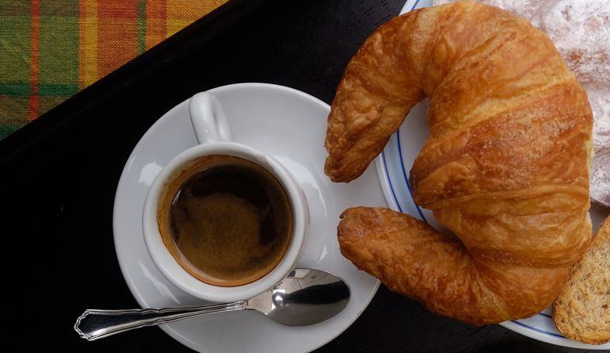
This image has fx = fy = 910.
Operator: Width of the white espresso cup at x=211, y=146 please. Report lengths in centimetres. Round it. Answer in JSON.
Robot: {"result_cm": 6}
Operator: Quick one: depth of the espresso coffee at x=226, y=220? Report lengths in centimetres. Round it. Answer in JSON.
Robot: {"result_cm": 39}
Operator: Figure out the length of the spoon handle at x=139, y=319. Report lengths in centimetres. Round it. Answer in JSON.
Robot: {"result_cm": 7}
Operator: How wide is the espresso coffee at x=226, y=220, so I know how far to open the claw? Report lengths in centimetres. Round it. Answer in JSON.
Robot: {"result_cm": 5}
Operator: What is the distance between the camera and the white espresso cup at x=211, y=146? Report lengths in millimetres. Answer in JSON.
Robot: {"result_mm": 354}
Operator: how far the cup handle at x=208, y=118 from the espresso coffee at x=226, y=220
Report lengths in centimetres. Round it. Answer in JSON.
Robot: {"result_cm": 5}
